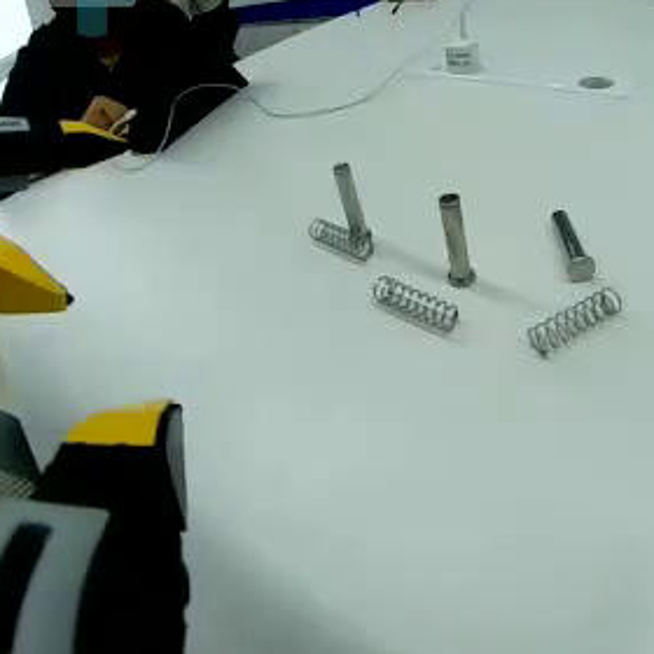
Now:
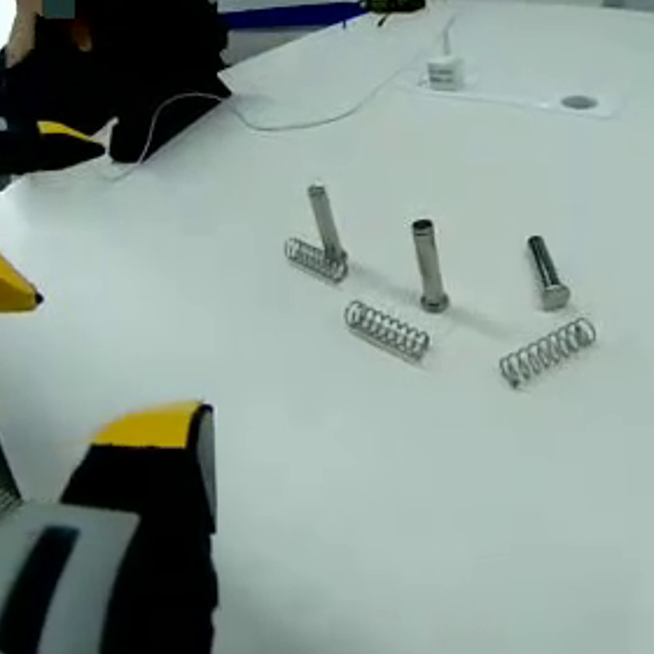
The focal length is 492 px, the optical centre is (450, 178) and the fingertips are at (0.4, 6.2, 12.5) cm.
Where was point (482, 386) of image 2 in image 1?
[510, 357]
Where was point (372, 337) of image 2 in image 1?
[401, 312]
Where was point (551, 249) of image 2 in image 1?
[575, 223]
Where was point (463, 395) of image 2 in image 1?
[491, 367]
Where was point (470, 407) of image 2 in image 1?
[497, 379]
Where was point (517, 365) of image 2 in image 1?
[545, 334]
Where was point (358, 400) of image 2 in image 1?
[387, 375]
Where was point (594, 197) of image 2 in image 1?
[614, 172]
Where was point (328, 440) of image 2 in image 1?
[357, 415]
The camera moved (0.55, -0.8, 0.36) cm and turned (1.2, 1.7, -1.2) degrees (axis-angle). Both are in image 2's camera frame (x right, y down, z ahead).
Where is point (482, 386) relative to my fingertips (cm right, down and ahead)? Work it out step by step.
In image 1: (510, 357)
Lens distortion: too large to triangulate
Estimated depth ≈ 22.8 cm
Right of the camera ≈ 1.6 cm
Down from the camera ≈ 10.3 cm
Offset = (right, down, depth) - fingertips = (1.6, 10.3, 22.8) - (0.4, 6.2, 12.5) = (1.2, 4.1, 10.3) cm
Between the fingers? no
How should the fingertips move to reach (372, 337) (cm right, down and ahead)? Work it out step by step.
In image 1: (401, 312)
Lens distortion: too large to triangulate
Estimated depth ≈ 26.5 cm
Right of the camera ≈ -4.4 cm
Down from the camera ≈ 9.0 cm
Offset = (right, down, depth) - fingertips = (-4.4, 9.0, 26.5) - (0.4, 6.2, 12.5) = (-4.8, 2.8, 14.0) cm
Between the fingers? no
